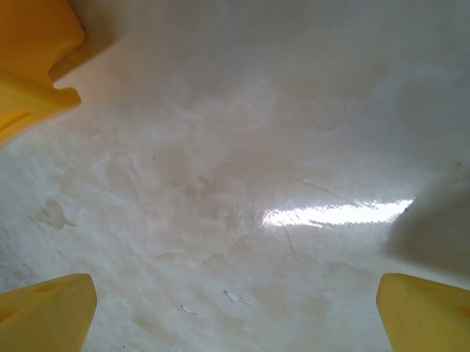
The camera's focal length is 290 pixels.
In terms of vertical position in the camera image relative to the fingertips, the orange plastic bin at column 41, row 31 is further up.
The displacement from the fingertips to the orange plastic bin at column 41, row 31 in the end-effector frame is 2.6 inches to the left, 3.0 inches up and 1.6 inches forward.
